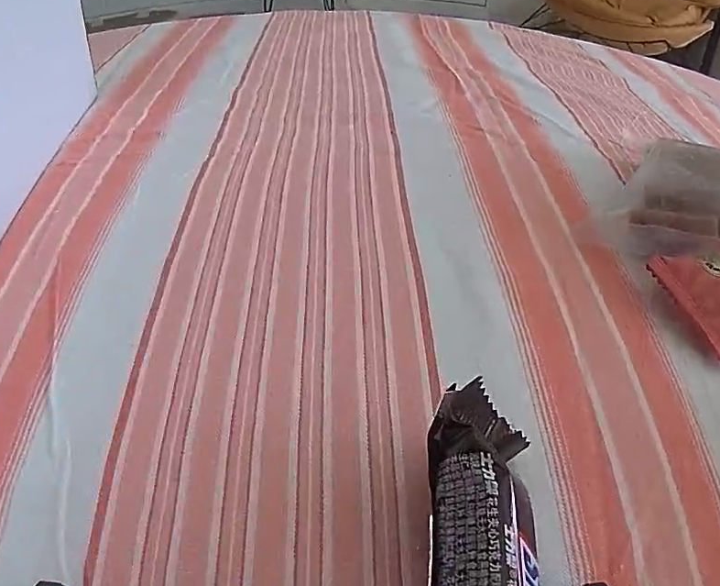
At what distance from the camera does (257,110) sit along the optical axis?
0.909 ft

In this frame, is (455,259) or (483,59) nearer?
(455,259)

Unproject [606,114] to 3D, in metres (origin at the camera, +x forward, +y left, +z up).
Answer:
(0.320, -0.153, 0.119)

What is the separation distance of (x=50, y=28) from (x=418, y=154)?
7.43 inches

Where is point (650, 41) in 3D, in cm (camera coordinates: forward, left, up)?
(154.4, -93.8, 87.1)

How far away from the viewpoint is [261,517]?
0.378 feet

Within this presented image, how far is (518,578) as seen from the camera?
0.089 m

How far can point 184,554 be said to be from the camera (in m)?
0.107

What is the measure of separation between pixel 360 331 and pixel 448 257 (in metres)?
0.048

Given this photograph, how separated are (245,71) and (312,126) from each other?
97mm

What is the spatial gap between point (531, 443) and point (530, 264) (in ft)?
0.247

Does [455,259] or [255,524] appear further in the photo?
[455,259]

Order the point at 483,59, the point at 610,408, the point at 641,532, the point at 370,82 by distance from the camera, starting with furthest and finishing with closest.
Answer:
the point at 483,59, the point at 370,82, the point at 610,408, the point at 641,532

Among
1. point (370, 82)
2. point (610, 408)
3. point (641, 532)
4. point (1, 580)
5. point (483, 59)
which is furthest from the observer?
point (483, 59)

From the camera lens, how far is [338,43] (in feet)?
1.233

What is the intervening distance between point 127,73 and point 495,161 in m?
0.244

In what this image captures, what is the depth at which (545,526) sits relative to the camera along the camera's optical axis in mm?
117

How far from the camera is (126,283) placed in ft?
0.566

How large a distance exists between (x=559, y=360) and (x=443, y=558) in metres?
0.081

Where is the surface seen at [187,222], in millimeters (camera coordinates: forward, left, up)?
(198, 62, 27)

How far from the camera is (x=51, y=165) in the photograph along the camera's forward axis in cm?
23.8

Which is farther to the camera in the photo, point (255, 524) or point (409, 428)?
point (409, 428)

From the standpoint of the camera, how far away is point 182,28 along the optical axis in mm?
423
